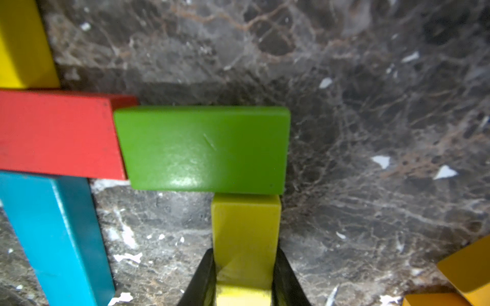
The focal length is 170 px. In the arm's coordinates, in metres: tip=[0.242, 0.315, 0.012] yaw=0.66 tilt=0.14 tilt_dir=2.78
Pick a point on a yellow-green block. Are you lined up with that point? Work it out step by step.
Yellow-green block: at (245, 216)
Where the gripper would land: (243, 253)
Offset right in the image ≈ 0.001 m
Offset up in the image ≈ 0.034 m
Image right, in the arm's axes = (cos(yaw), sin(yaw)) = (cos(0.66), sin(0.66)) = (0.790, 0.613)
Image up, in the arm's axes = (-sin(yaw), cos(yaw)) = (-0.613, 0.790)
Move = offset right × image right + offset up × image up = 0.001 × (0.790, 0.613) + 0.034 × (-0.613, 0.790) = (-0.020, 0.027) m
Target = tip + move = (0.242, 0.315) + (-0.020, 0.027) = (0.222, 0.342) m
Distance to move = √((-0.020)² + 0.027²) = 0.034 m
Lined up (within 0.02 m)? 0.034 ≥ 0.02, so no
